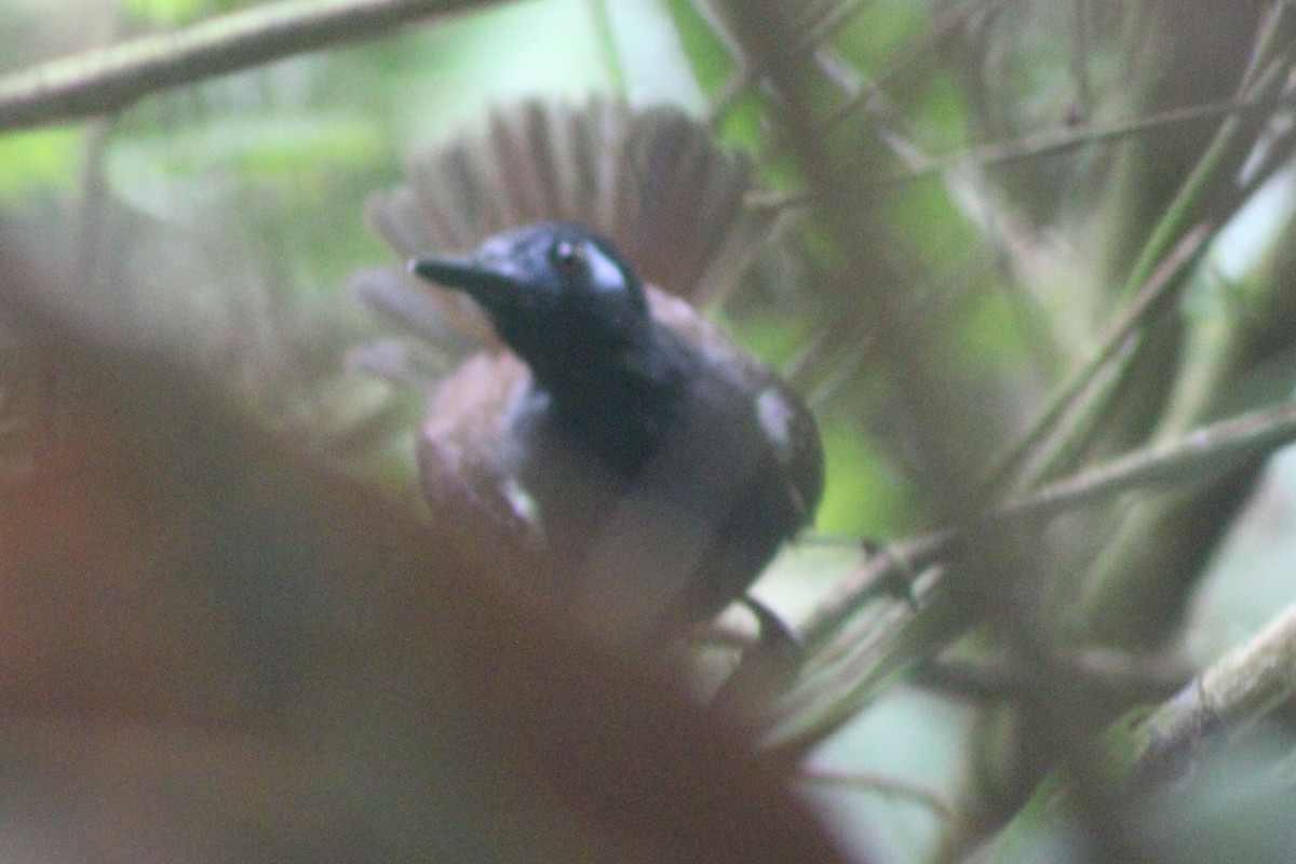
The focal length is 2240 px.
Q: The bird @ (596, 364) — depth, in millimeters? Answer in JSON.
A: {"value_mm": 402}
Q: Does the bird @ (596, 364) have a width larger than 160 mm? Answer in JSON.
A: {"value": false}
